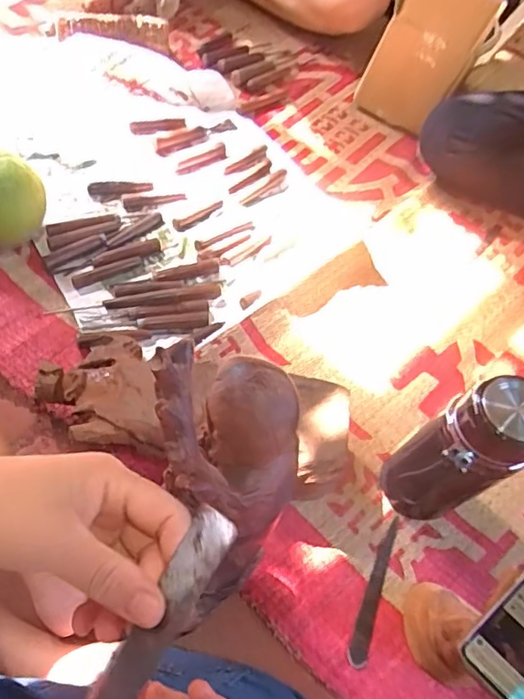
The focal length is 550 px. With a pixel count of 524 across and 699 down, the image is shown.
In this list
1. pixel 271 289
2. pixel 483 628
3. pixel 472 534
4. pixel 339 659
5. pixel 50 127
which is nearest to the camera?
pixel 483 628

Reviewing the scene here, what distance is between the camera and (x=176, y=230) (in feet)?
2.99

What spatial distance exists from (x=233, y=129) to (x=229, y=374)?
33.74 inches

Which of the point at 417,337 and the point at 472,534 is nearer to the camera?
the point at 472,534

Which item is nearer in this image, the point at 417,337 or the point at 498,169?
the point at 417,337

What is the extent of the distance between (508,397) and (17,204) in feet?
2.17

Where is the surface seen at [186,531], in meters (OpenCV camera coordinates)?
(-0.033, 0.079, 0.224)

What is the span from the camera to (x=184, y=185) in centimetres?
96.0

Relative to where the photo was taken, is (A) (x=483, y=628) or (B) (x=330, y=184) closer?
(A) (x=483, y=628)

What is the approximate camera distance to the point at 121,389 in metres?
0.63

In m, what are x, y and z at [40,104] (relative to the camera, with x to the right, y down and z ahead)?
(-0.403, -0.423, 1.008)

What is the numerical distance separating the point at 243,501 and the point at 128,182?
0.75 meters

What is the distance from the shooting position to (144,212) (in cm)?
92.3

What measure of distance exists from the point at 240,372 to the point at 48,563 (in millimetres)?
145

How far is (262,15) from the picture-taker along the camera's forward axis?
1.28 m

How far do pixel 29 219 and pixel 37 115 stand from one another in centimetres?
30.2

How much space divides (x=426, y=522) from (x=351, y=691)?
23.8 cm

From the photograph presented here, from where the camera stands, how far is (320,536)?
680 mm

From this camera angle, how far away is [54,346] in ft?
2.46

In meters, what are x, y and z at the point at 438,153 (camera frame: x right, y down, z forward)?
(0.273, -0.306, 1.066)

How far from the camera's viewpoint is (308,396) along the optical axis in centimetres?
68.8

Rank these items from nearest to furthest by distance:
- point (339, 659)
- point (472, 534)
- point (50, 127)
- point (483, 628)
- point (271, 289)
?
point (483, 628)
point (339, 659)
point (472, 534)
point (271, 289)
point (50, 127)

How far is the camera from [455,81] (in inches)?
43.57
